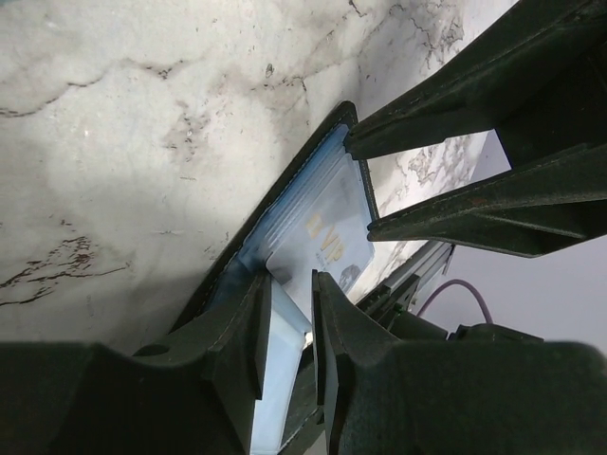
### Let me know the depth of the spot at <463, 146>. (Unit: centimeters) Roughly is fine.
43 cm from the camera.

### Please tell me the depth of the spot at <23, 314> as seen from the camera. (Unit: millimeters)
The depth is 82 mm.

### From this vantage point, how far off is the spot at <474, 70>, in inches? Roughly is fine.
That's 5 in.

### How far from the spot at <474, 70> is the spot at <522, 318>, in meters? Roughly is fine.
Best guess: 0.60 m.

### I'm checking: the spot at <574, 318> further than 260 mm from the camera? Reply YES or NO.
YES.

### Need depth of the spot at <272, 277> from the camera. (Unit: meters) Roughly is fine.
It's roughly 0.15 m from the lens.

